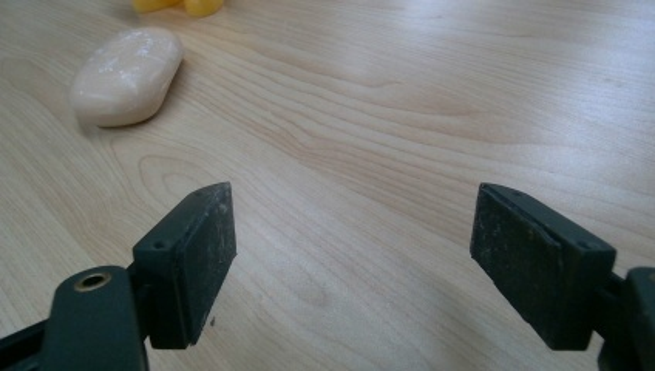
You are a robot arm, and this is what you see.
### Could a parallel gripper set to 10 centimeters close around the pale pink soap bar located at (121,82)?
yes

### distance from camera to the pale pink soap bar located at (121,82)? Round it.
Roughly 18 centimeters.

